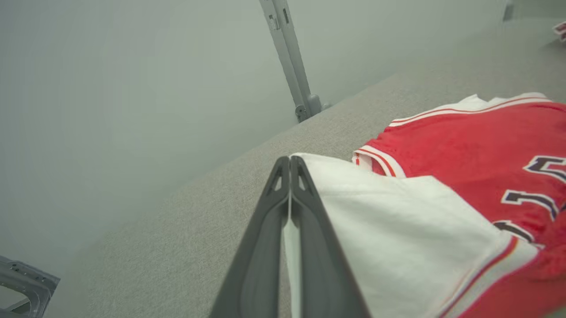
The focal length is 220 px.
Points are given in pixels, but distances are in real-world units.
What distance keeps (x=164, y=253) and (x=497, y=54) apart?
1.935ft

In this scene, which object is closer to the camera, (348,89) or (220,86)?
(220,86)

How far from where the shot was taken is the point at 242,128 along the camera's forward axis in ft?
2.196

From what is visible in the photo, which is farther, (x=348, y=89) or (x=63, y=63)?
(x=348, y=89)

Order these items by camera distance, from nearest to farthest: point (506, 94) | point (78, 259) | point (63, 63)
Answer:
point (506, 94) → point (78, 259) → point (63, 63)

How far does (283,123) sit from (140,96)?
40.4cm

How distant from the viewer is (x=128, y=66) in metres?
0.486

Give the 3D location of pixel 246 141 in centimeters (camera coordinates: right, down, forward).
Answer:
(-11.9, -3.3, 69.8)

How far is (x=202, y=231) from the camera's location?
0.267m

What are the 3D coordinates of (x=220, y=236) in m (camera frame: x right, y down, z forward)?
(-0.073, 0.099, 0.252)

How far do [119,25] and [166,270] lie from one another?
504mm

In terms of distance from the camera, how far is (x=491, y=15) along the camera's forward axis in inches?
32.55

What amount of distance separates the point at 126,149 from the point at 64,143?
135mm

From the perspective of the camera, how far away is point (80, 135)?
20.26 inches

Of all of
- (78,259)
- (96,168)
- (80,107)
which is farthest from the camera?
(96,168)

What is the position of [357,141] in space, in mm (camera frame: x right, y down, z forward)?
(100, -14, 292)

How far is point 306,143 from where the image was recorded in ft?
1.087

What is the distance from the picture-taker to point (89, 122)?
20.02 inches

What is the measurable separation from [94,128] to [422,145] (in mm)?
685

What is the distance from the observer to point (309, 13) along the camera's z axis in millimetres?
585

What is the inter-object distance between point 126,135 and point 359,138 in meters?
0.579

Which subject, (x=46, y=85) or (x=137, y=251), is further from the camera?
(x=46, y=85)

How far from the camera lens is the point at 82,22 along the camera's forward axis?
1.368 feet
